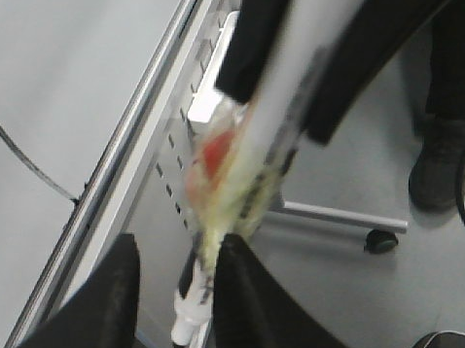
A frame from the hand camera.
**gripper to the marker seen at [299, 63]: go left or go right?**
Right

